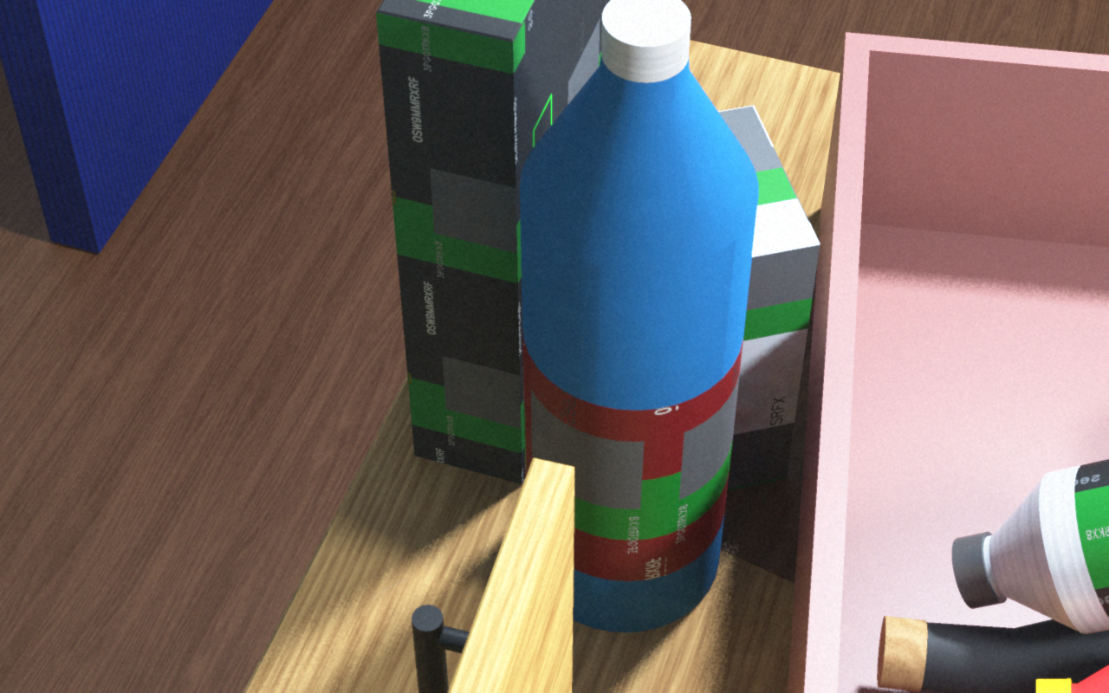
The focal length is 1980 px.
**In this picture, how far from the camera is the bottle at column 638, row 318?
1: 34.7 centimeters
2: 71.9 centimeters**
2

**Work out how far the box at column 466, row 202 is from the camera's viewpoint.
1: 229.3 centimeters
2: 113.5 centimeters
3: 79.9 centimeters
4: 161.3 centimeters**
3

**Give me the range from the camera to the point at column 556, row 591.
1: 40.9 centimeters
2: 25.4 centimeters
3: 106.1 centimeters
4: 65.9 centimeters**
4

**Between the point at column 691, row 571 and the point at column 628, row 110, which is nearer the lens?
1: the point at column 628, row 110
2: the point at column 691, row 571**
1

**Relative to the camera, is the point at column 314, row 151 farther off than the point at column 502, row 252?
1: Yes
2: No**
1

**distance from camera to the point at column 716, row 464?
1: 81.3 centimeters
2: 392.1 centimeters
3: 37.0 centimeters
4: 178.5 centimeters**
1

